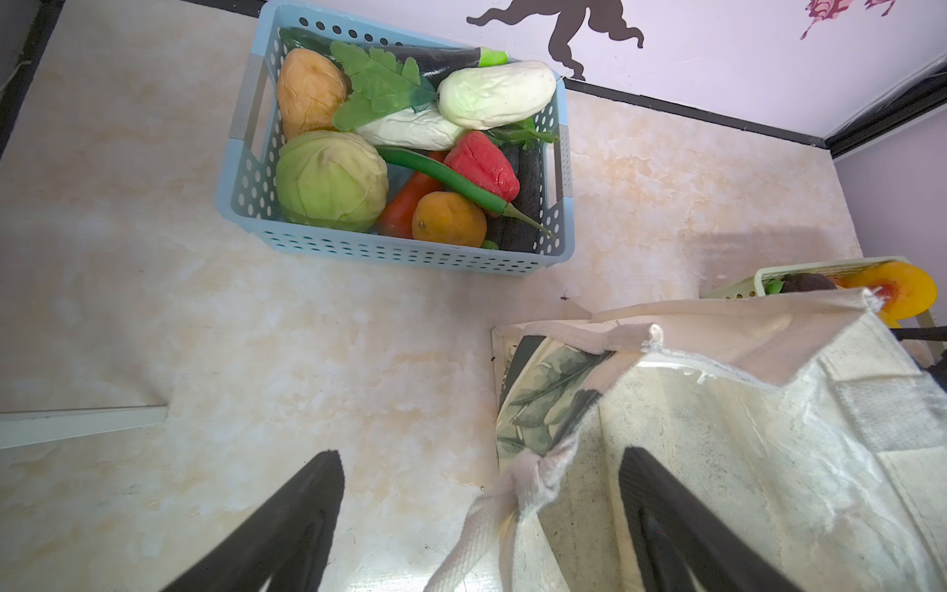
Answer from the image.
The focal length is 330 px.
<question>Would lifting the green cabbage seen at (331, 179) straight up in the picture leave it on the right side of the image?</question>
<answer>no</answer>
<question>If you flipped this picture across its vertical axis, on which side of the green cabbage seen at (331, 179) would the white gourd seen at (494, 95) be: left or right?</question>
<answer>left</answer>
